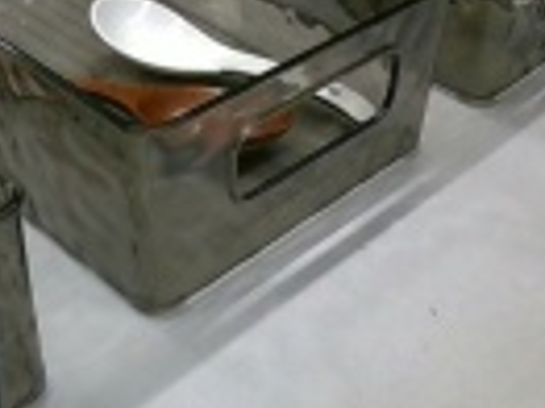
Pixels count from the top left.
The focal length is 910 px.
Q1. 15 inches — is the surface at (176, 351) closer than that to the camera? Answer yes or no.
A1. Yes

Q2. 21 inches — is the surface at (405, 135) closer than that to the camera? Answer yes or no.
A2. Yes

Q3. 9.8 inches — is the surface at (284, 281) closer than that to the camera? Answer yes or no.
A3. No

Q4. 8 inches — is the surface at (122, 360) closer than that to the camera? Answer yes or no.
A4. No

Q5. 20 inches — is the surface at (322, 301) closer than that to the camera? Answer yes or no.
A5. Yes

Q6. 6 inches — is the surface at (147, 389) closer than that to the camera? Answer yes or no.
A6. No

